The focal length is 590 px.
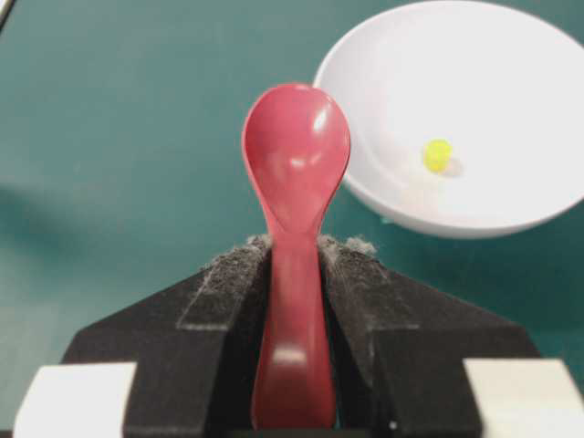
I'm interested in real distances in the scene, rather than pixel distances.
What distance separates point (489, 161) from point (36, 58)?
0.326 metres

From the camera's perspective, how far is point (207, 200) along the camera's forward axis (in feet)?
1.186

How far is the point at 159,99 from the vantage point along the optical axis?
407 millimetres

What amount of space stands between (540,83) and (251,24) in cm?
21.1

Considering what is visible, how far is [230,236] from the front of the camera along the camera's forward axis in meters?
0.347

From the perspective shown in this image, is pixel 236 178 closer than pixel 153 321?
No

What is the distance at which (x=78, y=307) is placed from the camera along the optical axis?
33.0cm

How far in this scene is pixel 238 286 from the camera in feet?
0.371

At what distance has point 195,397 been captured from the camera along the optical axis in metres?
0.081

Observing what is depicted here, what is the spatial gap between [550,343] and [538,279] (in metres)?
0.037

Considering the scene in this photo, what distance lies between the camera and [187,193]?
36.5 cm

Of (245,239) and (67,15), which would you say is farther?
(67,15)

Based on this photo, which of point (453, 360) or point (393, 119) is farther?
point (393, 119)

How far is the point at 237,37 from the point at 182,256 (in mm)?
183

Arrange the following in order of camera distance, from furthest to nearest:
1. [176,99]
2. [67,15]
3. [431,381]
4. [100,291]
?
[67,15] > [176,99] > [100,291] > [431,381]

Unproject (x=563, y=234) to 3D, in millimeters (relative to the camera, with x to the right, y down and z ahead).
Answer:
(156, 4, 335)

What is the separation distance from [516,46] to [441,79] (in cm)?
4.7

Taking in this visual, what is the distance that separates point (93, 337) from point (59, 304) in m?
0.265

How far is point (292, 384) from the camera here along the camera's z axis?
11.6 cm

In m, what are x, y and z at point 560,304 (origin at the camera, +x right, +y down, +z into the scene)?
(0.144, 0.040, 0.313)

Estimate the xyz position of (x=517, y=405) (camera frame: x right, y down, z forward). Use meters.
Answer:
(0.030, 0.023, 0.077)

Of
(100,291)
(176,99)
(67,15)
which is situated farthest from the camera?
(67,15)

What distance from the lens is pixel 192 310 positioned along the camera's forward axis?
0.099 m
